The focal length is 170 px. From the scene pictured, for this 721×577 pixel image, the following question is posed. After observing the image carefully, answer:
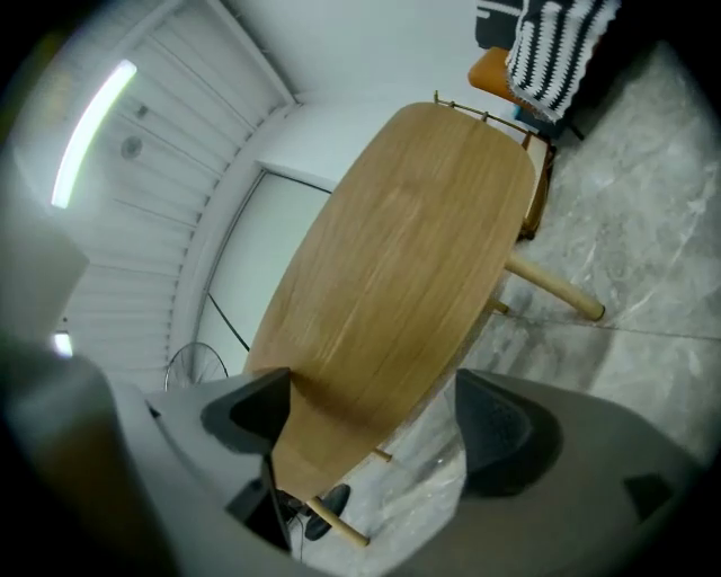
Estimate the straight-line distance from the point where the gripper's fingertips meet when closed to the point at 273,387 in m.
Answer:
0.055

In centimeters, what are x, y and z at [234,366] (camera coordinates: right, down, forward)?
(-149.7, 89.6, 157.4)

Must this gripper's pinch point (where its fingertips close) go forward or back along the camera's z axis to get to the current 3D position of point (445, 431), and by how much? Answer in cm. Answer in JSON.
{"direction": "forward", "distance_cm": 39.4}

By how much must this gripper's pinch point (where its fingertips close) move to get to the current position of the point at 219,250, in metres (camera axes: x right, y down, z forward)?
(-1.911, -0.547, 1.700)

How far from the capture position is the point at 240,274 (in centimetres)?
164.3

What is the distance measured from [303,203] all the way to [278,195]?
1.325ft

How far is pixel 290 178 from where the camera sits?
159.8 centimetres

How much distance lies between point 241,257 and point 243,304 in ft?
1.765

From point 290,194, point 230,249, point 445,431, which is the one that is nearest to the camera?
point 445,431

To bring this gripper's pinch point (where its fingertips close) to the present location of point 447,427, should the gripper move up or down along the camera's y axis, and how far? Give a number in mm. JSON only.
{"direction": "down", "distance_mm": 478}

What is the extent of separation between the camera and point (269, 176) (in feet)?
5.566

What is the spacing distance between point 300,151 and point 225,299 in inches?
71.10

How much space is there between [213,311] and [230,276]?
1.850 feet

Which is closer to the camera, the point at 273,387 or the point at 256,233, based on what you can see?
the point at 273,387

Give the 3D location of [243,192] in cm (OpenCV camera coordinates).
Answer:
(-154.6, -122.3, 172.8)

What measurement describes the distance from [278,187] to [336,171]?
0.875 meters

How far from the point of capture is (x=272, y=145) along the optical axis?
148.2cm

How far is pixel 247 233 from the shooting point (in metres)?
1.677

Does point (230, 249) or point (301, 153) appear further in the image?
point (230, 249)

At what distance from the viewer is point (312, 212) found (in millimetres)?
1464

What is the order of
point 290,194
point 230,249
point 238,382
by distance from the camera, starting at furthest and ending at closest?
1. point 230,249
2. point 290,194
3. point 238,382

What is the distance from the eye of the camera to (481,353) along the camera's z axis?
26.58 inches

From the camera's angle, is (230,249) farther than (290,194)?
Yes

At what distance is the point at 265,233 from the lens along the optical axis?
1.595 m

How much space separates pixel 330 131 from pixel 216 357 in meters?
2.853

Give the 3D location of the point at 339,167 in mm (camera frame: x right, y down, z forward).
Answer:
(-209, -967, 1190)

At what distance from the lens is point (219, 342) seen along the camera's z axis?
167.7 cm
